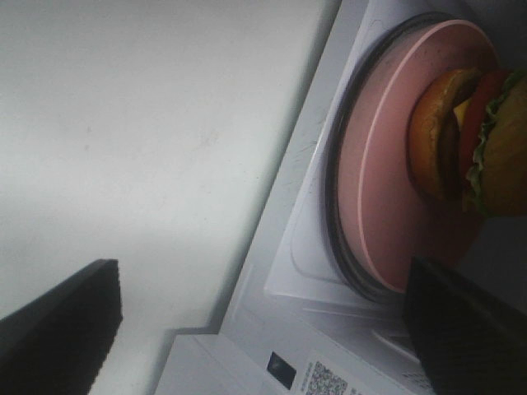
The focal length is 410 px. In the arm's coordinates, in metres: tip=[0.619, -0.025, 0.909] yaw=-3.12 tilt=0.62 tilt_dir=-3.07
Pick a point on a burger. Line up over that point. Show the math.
Burger: pixel (467, 133)
Spot straight below the gripper: (100, 159)
Gap right in the image ≈ 0.209 m
Gap up in the image ≈ 0.009 m
Image right, in the arm's axes = (cos(yaw), sin(yaw)) = (cos(-3.12), sin(-3.12)) = (-1.000, -0.022)
Image up, in the arm's axes = (-sin(yaw), cos(yaw)) = (0.022, -1.000)
Move = gap right × image right + gap up × image up = 0.209 × (-1.000, -0.022) + 0.009 × (0.022, -1.000) = (-0.209, -0.014) m
Target = tip + move = (0.619, -0.025) + (-0.209, -0.014) = (0.410, -0.039) m
Distance to move = √((-0.209)² + (-0.014)²) = 0.209 m
Lined up to begin with (within 0.02 m)? 0.209 ≥ 0.02, so no
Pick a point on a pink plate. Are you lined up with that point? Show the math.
Pink plate: pixel (392, 224)
Spot straight below the gripper: (100, 159)
Gap right in the image ≈ 0.199 m
Gap up in the image ≈ -0.069 m
Image right, in the arm's axes = (cos(yaw), sin(yaw)) = (cos(-3.12), sin(-3.12)) = (-1.000, -0.022)
Image up, in the arm's axes = (-sin(yaw), cos(yaw)) = (0.022, -1.000)
Move = gap right × image right + gap up × image up = 0.199 × (-1.000, -0.022) + (-0.069) × (0.022, -1.000) = (-0.201, 0.065) m
Target = tip + move = (0.619, -0.025) + (-0.201, 0.065) = (0.418, 0.040) m
Distance to move = √((-0.201)² + 0.065²) = 0.211 m
Lined up (within 0.02 m)? 0.211 ≥ 0.02, so no
